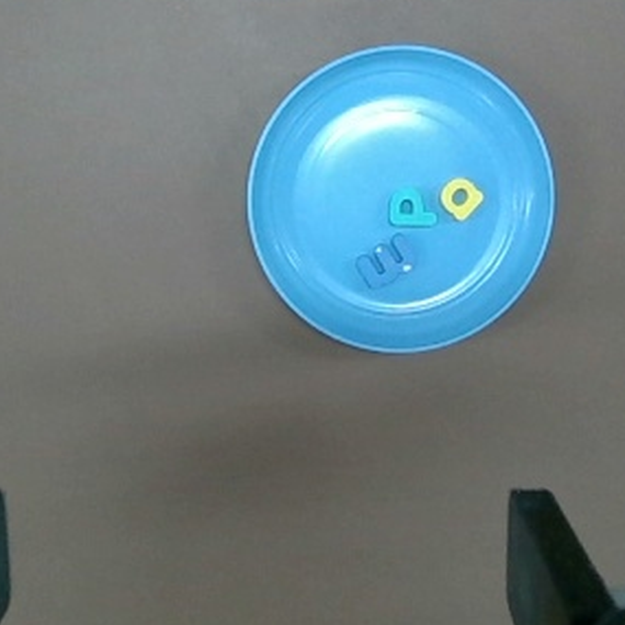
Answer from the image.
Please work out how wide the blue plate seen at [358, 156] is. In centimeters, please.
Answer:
19.6
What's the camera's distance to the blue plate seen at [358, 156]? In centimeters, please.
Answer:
55.8
